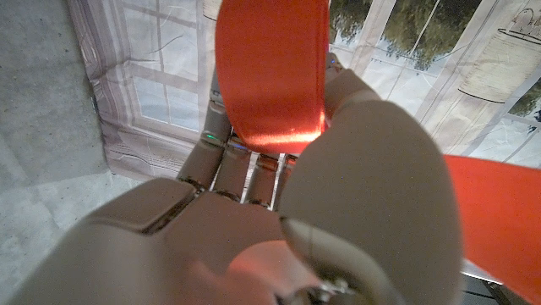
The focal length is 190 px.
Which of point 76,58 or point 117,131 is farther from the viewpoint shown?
point 117,131

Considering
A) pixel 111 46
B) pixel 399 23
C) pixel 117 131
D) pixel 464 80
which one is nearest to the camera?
pixel 399 23

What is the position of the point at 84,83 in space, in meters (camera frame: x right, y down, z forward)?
(-0.550, -0.203, 0.545)

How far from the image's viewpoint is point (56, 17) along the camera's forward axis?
1.470ft

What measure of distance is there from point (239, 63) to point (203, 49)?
43.4 centimetres

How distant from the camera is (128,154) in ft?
2.105

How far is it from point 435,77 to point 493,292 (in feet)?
7.143

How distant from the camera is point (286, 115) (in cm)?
8.7

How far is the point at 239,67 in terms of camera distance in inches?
3.25

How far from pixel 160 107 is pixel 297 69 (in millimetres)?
571

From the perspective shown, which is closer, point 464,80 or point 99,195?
point 464,80

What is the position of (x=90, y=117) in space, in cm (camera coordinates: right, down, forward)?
(-57.7, -12.1, 58.9)

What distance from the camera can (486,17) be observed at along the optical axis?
354 millimetres

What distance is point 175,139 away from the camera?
0.581 meters

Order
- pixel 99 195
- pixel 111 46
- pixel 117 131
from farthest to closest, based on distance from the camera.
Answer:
pixel 99 195, pixel 117 131, pixel 111 46

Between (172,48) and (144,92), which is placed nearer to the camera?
(172,48)

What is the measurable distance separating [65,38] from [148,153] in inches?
12.71

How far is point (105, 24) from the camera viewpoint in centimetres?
43.9

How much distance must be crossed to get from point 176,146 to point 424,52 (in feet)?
2.212

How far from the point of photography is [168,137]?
1.907 feet

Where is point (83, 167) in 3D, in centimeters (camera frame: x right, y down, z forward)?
(-61.7, 2.4, 60.8)

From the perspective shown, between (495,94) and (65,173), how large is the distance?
1131 mm

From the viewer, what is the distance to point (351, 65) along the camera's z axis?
1.370 feet
